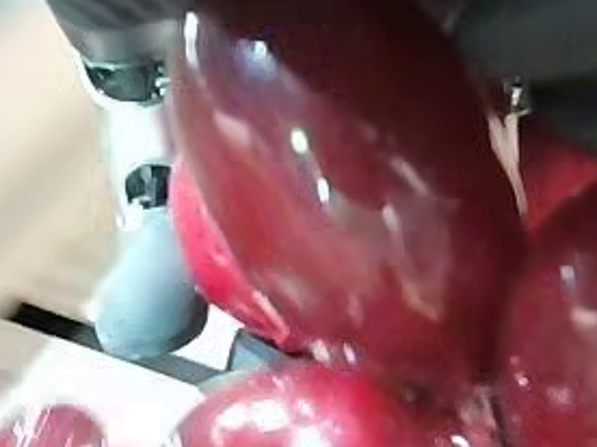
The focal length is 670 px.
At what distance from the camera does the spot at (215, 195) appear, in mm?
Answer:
approximately 75 millimeters
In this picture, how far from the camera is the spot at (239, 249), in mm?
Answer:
approximately 76 millimeters
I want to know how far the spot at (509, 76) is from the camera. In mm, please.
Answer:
approximately 66 millimeters
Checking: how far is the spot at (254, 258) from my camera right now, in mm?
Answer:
approximately 74 millimeters
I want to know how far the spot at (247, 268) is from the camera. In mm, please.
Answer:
approximately 76 millimeters
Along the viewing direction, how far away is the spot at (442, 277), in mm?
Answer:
approximately 66 millimeters
